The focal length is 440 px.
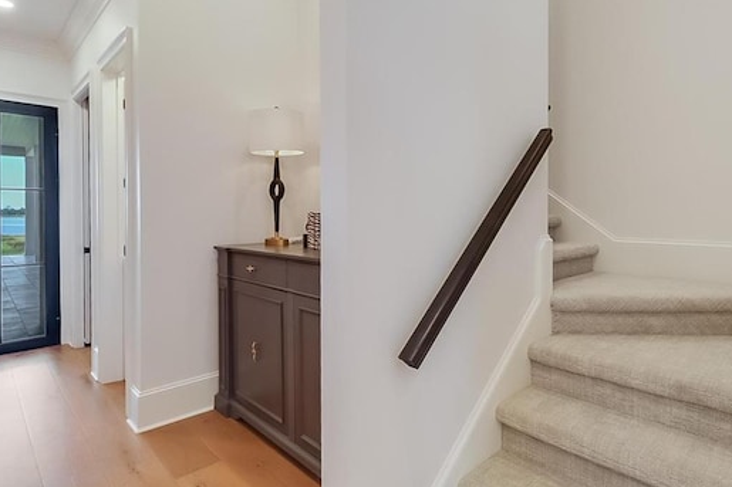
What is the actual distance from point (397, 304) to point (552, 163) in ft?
6.17

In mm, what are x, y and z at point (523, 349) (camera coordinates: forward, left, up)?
(1698, -617, -413)

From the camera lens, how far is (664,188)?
2.22 m

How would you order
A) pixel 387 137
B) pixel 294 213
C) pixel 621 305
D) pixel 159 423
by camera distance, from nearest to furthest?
1. pixel 387 137
2. pixel 621 305
3. pixel 159 423
4. pixel 294 213

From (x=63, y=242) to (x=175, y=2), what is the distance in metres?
2.77

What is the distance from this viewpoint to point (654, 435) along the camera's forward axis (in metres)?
1.33

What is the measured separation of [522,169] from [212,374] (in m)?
2.15

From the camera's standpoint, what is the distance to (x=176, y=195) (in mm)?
2548

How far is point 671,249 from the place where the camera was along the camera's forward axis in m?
2.21

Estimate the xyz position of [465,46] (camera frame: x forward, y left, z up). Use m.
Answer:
(1.45, -0.34, 0.67)

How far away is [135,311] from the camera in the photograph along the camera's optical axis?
8.41 ft

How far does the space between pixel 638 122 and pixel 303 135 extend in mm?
1928

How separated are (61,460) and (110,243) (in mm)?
1520

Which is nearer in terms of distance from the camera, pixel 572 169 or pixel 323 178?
pixel 323 178

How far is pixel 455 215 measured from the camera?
57.1 inches

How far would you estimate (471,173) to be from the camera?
1.49 m

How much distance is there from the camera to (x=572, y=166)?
2.58 metres

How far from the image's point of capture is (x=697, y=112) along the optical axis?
6.83ft

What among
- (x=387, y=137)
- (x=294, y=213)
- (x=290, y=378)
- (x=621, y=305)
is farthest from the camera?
(x=294, y=213)

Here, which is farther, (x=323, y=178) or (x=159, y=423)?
(x=159, y=423)

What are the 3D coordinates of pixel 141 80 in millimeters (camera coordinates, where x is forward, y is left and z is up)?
(2413, 1207, 887)

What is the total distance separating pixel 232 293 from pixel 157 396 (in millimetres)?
677
